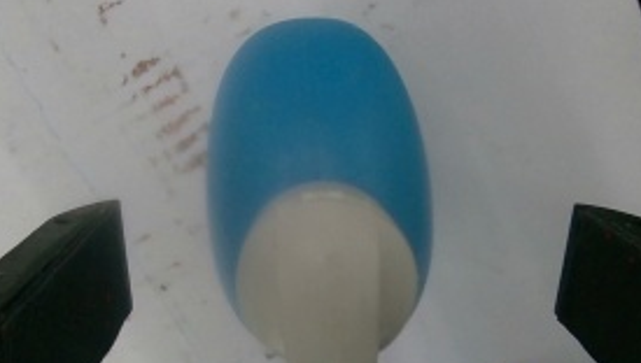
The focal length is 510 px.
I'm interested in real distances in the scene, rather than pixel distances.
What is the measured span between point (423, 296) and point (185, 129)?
0.543 ft

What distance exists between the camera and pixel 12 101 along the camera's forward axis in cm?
26.0

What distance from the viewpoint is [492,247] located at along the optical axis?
292 mm

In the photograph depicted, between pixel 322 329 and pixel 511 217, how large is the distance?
0.232 m

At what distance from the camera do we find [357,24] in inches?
10.30

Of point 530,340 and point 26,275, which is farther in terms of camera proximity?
point 530,340

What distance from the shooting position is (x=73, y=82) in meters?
0.260

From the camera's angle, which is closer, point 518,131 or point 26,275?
point 26,275

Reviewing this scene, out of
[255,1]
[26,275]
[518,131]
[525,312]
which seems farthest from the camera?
[525,312]

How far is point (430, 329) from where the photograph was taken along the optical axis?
30.2cm

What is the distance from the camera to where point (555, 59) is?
271mm

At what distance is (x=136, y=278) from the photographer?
11.24 inches

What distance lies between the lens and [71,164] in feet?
0.883

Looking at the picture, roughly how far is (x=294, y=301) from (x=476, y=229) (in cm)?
22.6

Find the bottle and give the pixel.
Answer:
[322, 157]

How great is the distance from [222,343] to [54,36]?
19.4 cm

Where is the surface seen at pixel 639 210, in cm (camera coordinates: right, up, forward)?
(17.7, -1.6, 29.1)

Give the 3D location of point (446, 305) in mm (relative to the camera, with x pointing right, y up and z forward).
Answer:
(73, -73, 299)
